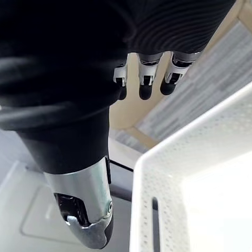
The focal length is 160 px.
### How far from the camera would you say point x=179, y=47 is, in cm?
9.7 cm

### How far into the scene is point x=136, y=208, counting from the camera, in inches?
10.7 in

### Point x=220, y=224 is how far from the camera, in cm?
28.8 cm

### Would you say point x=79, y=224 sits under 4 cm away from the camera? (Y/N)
N

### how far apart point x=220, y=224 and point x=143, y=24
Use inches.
13.8 in

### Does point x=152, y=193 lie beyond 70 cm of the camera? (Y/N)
N

